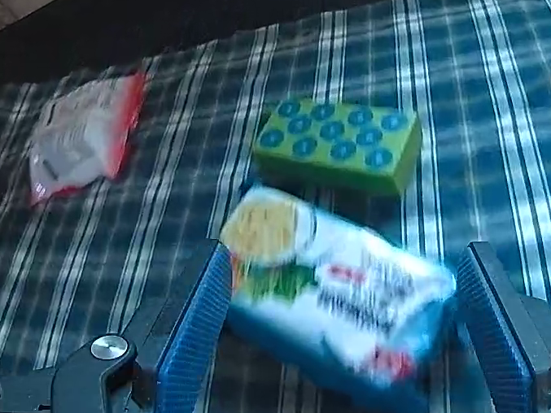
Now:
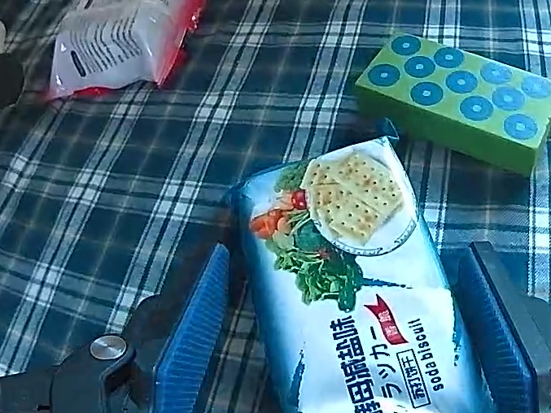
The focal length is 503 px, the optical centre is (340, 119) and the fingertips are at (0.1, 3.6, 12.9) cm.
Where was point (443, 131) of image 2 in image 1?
[322, 174]
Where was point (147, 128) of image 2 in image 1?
[110, 213]
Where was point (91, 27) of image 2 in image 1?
[55, 138]
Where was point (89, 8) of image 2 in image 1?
[50, 124]
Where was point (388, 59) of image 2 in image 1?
[275, 124]
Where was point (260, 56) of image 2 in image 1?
[189, 138]
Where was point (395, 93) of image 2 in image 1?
[281, 151]
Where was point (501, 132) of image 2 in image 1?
[363, 167]
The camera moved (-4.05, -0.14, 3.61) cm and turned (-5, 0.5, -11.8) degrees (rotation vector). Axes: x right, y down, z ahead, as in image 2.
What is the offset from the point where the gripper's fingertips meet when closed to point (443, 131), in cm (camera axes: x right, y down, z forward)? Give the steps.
Match in image 1: (322, 174)
Lens distortion: small
Without the rotation = (322, 174) rotated by (5, -0.5, 11.8) degrees = (311, 125)
Disparity in x = 311 - 443 = -132 px
Pixels from centre = 311 - 340 = -29 px
Depth = (focal length * move right - pixels from centre * move ahead) / disparity = (503 * (-4.05) - (-29) * 3.61) / (-132) = (-2037.15 - (-104.69)) / (-132) = -1932.46 / (-132) = 14.6 cm
Right of the camera = (x - centre x) * depth / focal length = (443 - 340) * 14.6 / 503 = 3.0 cm
Down from the camera = (y - centre y) * depth / focal length = (131 - 119) * 14.6 / 503 = 0.3 cm
Offset = (right, down, depth) - fingertips = (3.0, 0.3, 14.6) - (0.1, 3.6, 12.9) = (2.9, -3.3, 1.7) cm
Would the fingertips close on that exact spot? no
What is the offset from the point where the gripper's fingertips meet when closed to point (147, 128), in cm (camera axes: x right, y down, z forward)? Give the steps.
Match in image 1: (110, 213)
Lens distortion: too large to triangulate
Depth ≈ 17.6 cm
Right of the camera ≈ -7.1 cm
Down from the camera ≈ 0.3 cm
Offset = (right, down, depth) - fingertips = (-7.1, 0.3, 17.6) - (0.1, 3.6, 12.9) = (-7.2, -3.3, 4.7) cm
Would the fingertips close on that exact spot? no
